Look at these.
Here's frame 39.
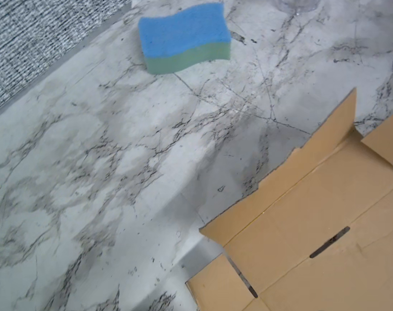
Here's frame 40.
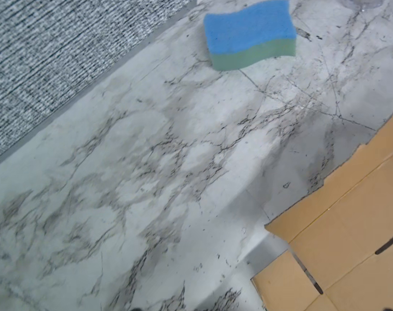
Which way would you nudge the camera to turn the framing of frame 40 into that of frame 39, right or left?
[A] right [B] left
[A] right
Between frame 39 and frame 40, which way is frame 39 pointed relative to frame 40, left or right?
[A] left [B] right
[B] right
